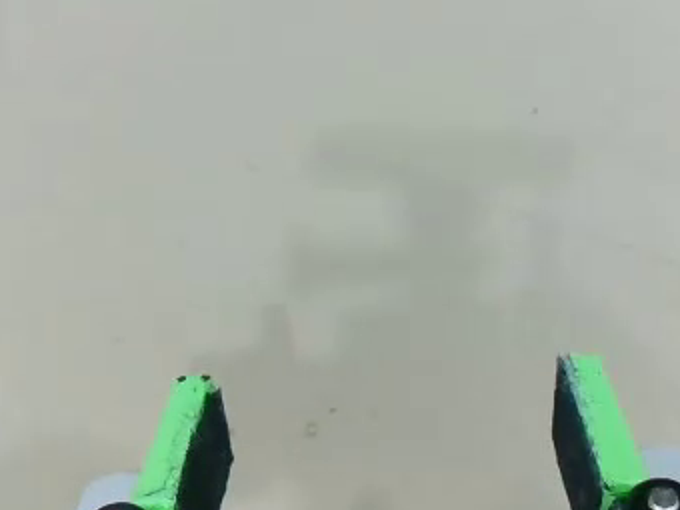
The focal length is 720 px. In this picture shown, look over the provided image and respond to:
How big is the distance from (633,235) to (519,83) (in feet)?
0.193

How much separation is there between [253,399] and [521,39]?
0.454ft

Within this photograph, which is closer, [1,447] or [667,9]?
[667,9]

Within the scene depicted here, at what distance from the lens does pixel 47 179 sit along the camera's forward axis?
8.67 inches

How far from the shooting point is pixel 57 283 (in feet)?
0.728

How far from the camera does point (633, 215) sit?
0.692ft

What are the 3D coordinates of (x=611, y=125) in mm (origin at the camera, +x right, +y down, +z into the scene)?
(83, -40, 210)

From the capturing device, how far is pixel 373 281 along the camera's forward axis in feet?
0.710

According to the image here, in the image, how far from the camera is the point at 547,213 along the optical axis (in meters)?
0.212

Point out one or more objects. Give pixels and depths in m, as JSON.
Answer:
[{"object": "table", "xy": [539, 37], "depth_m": 0.209}]

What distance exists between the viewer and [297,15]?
213 mm

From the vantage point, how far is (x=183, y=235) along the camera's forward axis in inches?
8.61

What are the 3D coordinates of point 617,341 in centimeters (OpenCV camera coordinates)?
(8.6, 2.7, 21.3)

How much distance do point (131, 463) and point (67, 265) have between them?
0.221ft

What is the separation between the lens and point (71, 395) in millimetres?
224

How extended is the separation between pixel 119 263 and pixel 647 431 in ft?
0.580
